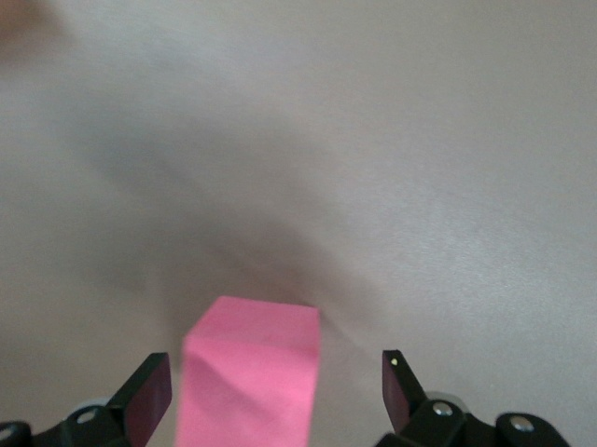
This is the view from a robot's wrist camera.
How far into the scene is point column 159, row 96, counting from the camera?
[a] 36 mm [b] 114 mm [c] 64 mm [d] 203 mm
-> [d] 203 mm
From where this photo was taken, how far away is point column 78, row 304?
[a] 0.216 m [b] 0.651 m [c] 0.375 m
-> [a] 0.216 m
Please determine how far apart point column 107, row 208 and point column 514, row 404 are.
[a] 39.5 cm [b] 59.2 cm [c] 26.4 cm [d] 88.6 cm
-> [c] 26.4 cm
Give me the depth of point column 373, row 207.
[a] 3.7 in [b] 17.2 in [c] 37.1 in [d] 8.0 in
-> [d] 8.0 in
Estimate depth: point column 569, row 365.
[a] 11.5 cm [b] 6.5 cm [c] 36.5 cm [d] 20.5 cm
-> [d] 20.5 cm
